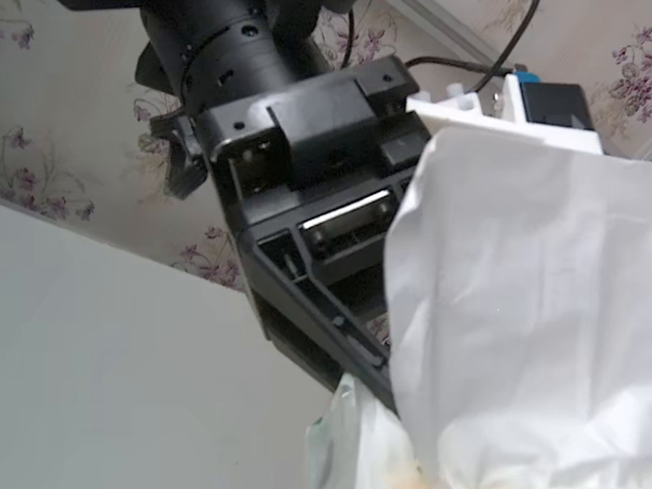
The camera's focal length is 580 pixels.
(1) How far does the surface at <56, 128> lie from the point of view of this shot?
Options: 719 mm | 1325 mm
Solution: 719 mm
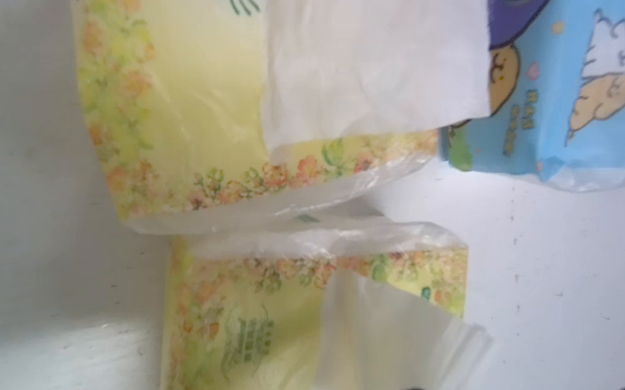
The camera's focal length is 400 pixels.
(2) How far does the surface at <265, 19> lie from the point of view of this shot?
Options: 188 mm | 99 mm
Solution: 99 mm
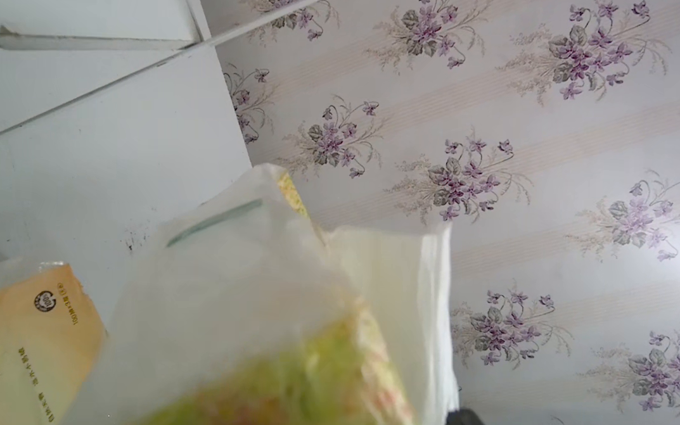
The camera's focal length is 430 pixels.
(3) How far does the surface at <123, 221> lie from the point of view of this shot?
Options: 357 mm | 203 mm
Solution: 357 mm
